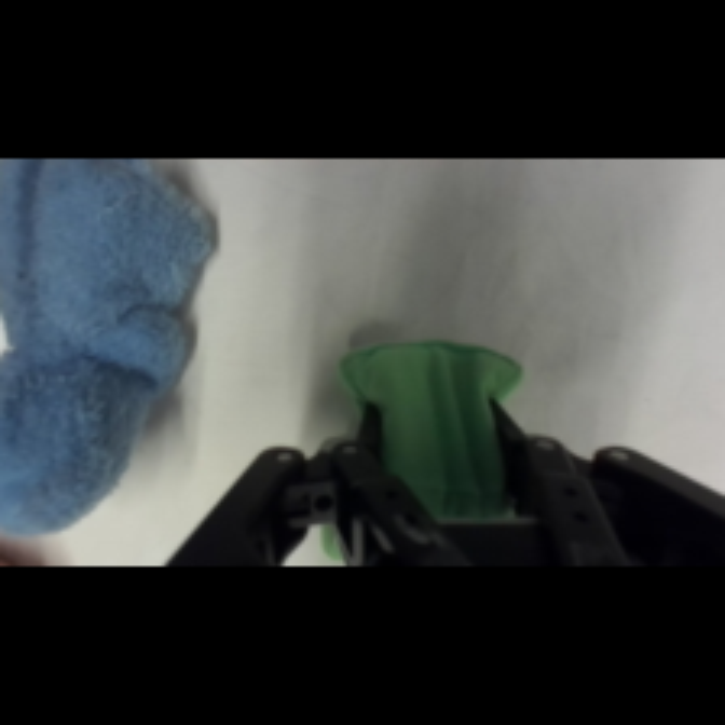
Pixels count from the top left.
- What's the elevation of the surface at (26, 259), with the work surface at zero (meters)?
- 0.049m
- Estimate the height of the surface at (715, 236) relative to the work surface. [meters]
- 0.000m
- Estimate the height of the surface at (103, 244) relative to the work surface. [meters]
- 0.045m
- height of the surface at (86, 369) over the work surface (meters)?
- 0.047m
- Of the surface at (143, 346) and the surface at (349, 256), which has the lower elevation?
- the surface at (349, 256)
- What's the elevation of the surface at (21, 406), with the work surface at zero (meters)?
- 0.062m
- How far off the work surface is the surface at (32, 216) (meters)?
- 0.049m
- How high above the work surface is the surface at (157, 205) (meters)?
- 0.030m
